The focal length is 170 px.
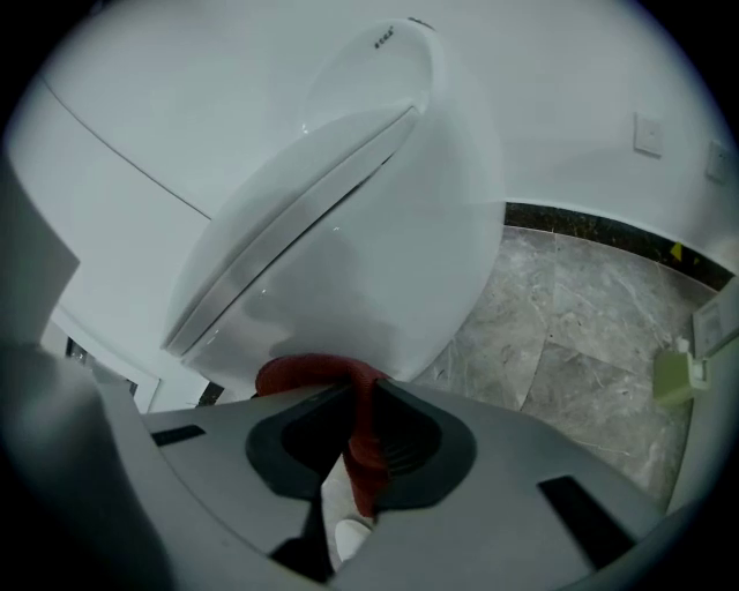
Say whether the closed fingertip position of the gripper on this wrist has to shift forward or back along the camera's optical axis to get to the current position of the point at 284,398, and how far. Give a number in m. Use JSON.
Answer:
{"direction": "back", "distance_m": 0.033}

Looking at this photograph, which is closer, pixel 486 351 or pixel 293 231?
pixel 293 231

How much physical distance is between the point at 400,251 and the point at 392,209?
34 mm

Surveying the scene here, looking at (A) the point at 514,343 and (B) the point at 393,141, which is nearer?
(B) the point at 393,141

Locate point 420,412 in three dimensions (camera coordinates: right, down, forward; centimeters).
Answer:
(2.1, 5.0, 6.3)

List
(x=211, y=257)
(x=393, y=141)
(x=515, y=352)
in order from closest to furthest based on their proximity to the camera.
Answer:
(x=211, y=257)
(x=393, y=141)
(x=515, y=352)

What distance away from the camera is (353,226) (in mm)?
105

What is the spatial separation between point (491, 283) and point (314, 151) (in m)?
0.52

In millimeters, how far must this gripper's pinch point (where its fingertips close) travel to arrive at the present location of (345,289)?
58

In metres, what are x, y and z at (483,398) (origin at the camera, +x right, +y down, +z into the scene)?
(0.237, 0.223, 0.293)

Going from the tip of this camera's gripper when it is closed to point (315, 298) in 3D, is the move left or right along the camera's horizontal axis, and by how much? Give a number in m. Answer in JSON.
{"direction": "left", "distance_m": 0.029}

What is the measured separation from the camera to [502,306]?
384mm

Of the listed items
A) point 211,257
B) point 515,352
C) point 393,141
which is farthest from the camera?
point 515,352

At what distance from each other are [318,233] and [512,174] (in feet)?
2.08

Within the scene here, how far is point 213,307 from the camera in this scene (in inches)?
3.27

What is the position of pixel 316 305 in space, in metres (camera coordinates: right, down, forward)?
(-0.036, 0.009, 0.114)

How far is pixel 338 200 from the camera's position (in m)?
0.10

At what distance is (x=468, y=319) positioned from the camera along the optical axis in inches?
16.21

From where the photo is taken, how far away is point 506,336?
0.34 metres

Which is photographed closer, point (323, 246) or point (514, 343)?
point (323, 246)

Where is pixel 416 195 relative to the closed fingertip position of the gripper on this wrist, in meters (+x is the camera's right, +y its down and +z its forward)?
(0.043, -0.129, 0.017)

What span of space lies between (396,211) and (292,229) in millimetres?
73

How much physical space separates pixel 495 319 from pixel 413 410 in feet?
1.40

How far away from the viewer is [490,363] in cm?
32.9

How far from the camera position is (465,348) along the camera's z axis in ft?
1.23

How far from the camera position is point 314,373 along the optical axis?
10.2 centimetres

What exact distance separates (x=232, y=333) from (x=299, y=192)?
0.10 meters
